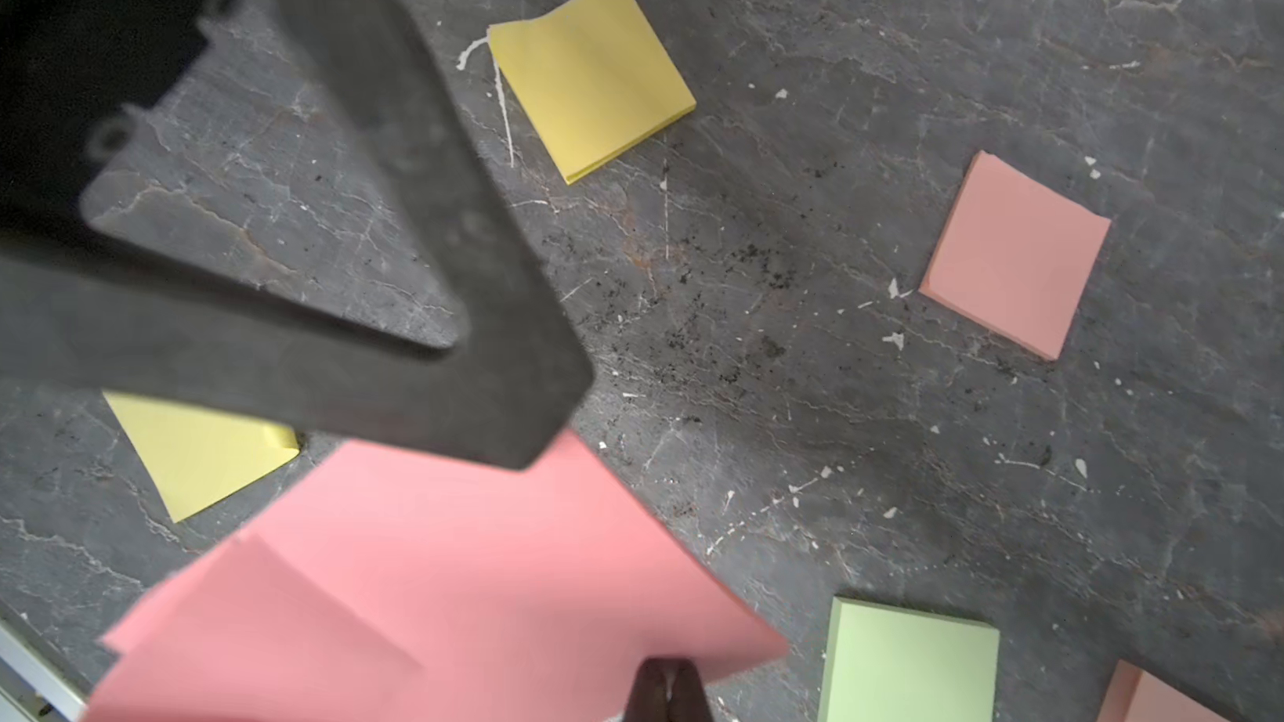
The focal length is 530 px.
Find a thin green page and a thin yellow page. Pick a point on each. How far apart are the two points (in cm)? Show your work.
Thin green page: at (910, 667), depth ≈ 24.6 cm
Thin yellow page: at (587, 66), depth ≈ 26.7 cm
Offset across the image ≈ 31.4 cm
Depth offset = 26.7 - 24.6 = 2.1 cm
Straight-line distance = √(offset across the image² + depth offset²) = √(31.4² + 2.1²) = 31.5 cm
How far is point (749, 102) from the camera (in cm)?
27.5
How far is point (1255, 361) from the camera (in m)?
0.281
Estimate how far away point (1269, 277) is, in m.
0.286
